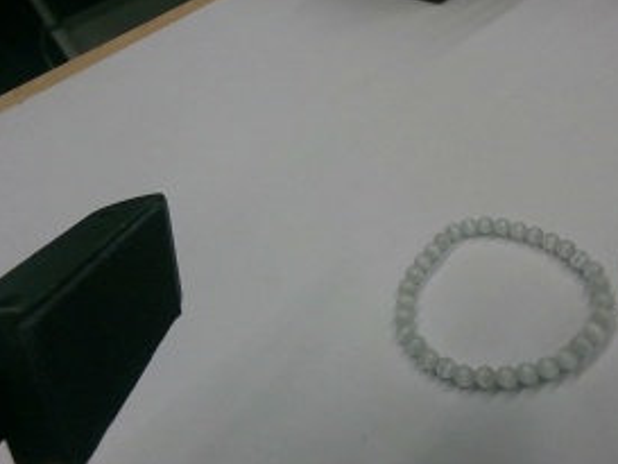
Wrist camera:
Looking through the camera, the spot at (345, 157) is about 0.22 meters away.
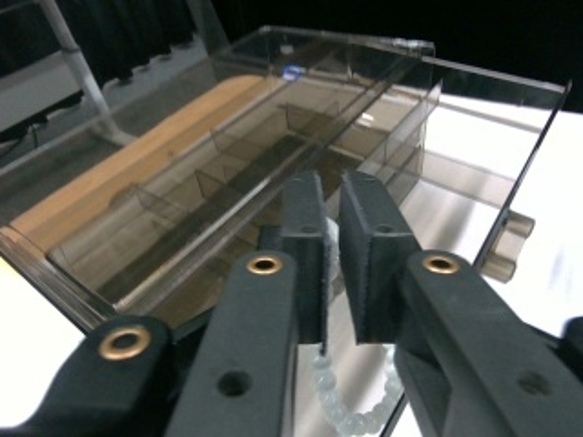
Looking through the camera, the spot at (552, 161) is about 0.30 meters away.
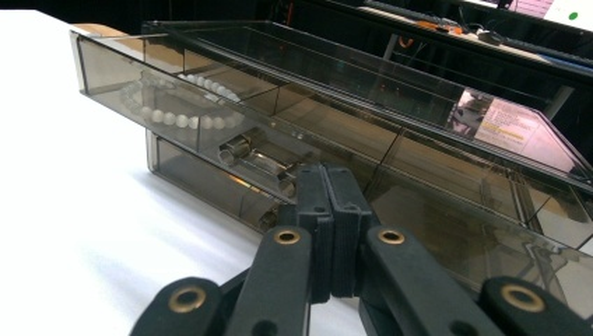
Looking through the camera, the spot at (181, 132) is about 0.15 meters away.
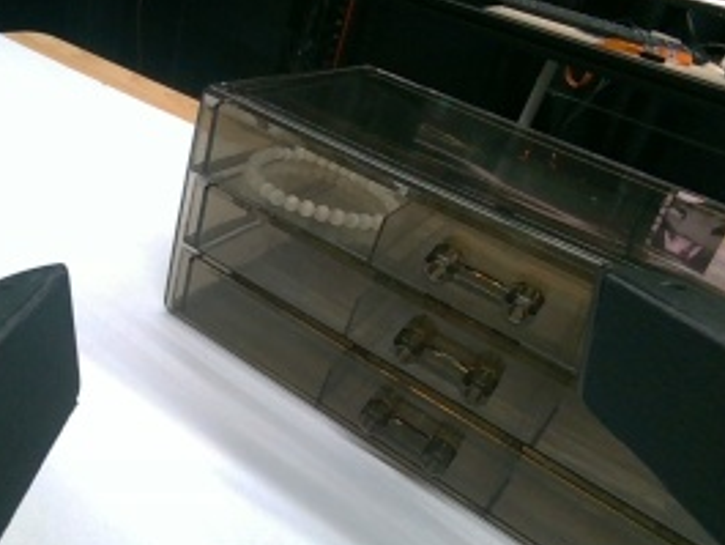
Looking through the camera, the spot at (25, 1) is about 1.19 meters away.
